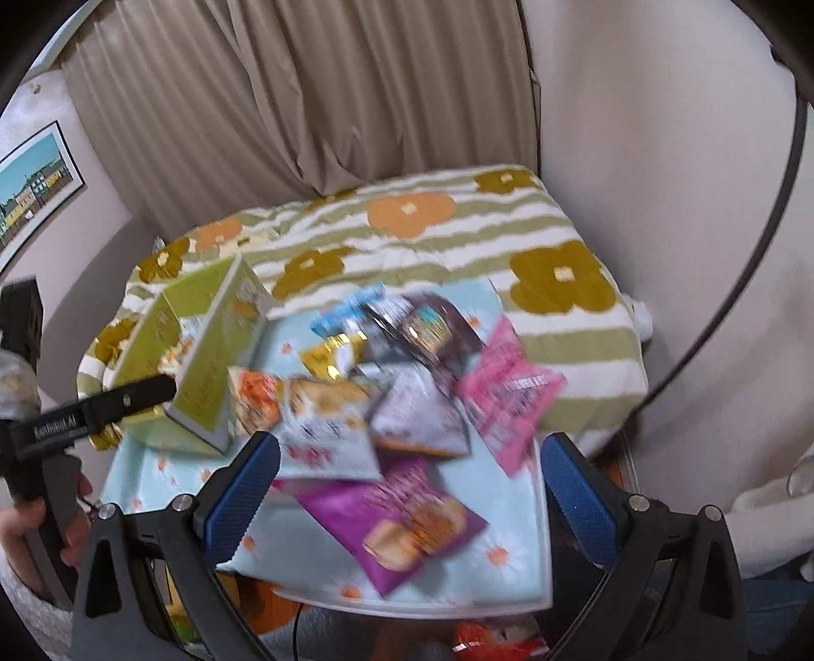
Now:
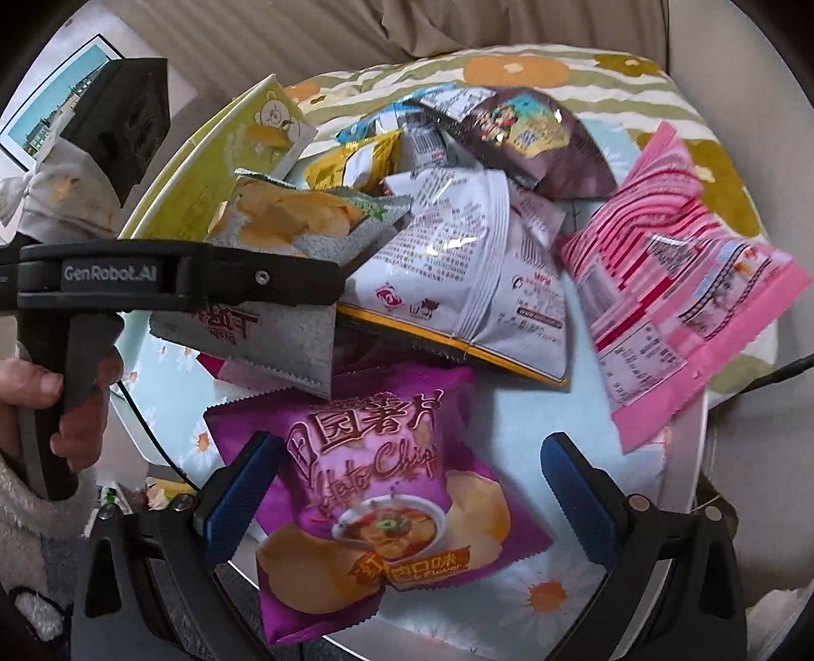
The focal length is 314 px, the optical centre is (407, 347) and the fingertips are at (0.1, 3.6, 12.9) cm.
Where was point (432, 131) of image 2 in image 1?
[380, 332]
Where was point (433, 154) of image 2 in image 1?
[382, 346]
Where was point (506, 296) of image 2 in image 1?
[438, 422]
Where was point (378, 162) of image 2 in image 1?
[356, 358]
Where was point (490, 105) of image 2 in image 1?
[409, 316]
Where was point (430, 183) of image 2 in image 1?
[393, 375]
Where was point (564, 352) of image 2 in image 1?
[465, 440]
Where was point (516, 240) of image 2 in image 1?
[438, 398]
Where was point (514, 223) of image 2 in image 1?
[435, 390]
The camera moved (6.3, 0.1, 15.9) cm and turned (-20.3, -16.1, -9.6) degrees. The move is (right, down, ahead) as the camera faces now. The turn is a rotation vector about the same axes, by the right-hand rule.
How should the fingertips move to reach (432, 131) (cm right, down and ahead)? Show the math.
In image 1: (380, 332)
Lens distortion: too large to triangulate
Depth ≈ 15.9 cm
Right of the camera ≈ 1.5 cm
Down from the camera ≈ -13.3 cm
Offset = (right, down, depth) - fingertips = (1.5, -13.3, 15.9) - (0.1, 3.6, 12.9) = (1.4, -16.9, 3.0) cm
Would closing now pinch that exact spot? no
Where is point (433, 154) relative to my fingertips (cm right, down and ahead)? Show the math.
In image 1: (382, 346)
Lens distortion: too large to triangulate
Depth ≈ 17.0 cm
Right of the camera ≈ 1.6 cm
Down from the camera ≈ -12.2 cm
Offset = (right, down, depth) - fingertips = (1.6, -12.2, 17.0) - (0.1, 3.6, 12.9) = (1.5, -15.8, 4.1) cm
Would closing now pinch that exact spot? no
